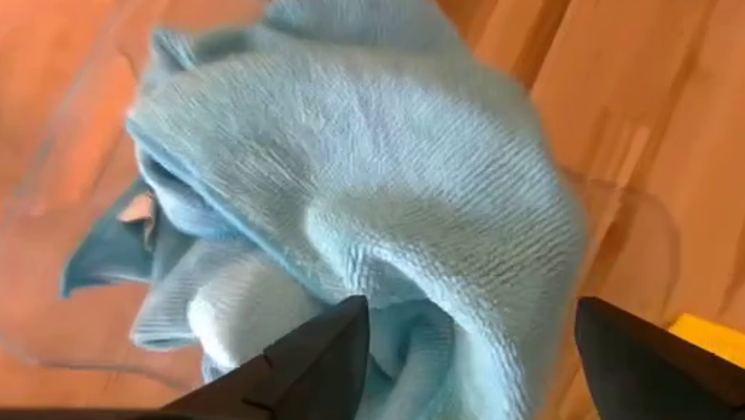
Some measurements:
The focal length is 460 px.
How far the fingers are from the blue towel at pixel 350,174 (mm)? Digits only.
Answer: 103
